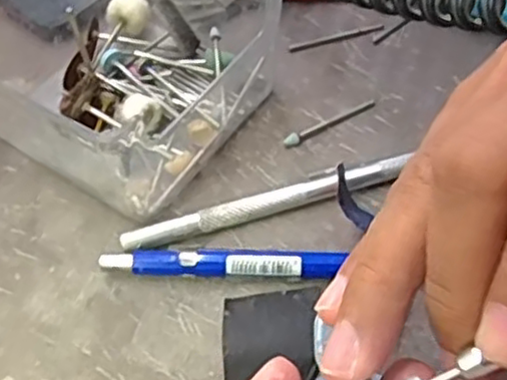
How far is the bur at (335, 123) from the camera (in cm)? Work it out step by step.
Edges: (283, 144), (375, 106)
Actual span ≈ 4.0 cm
Span in the image = √((375 - 283)² + (144 - 106)²) = 100 px
Focal length ≈ 700 px
Distance = focal length × actual span / span in the image = 700 × 4.0 / 100 = 28.0 cm
